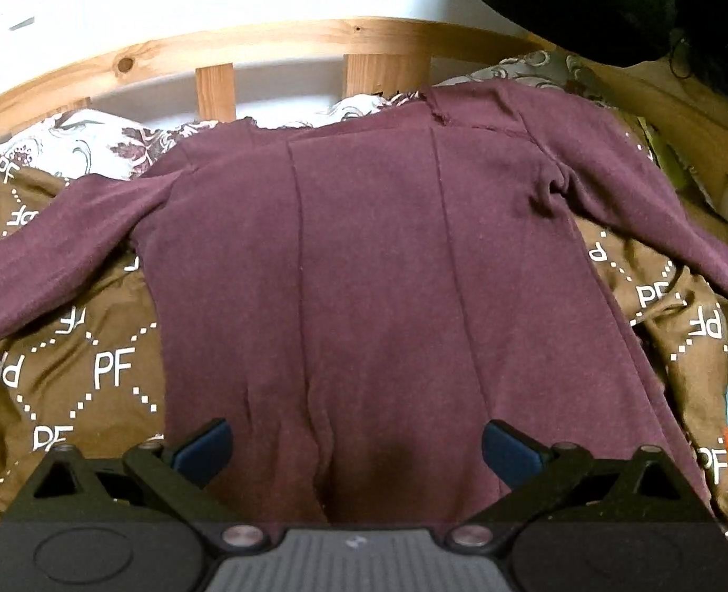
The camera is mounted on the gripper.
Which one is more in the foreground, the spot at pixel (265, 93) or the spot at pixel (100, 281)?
the spot at pixel (100, 281)
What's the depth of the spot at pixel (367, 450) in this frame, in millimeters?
194 millimeters
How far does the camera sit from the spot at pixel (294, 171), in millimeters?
307 millimeters
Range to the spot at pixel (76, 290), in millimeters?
240 millimeters
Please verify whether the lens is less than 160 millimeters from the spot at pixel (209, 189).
no
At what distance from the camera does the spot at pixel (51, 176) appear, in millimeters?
283 millimeters
